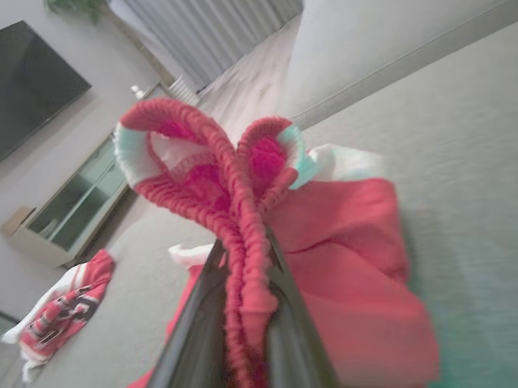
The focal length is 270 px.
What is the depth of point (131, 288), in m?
0.370
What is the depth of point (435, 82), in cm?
23.6
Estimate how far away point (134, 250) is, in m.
0.465
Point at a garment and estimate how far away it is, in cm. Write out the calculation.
Location: (63, 309)
Endpoints: (43, 295), (78, 330)
Span in pixels = √((78 - 43)² + (330 - 295)²) = 49 px
True span ≈ 7.7 cm
Distance = focal length × true span / span in pixels = 270 × 7.7 / 49 = 42.4 cm
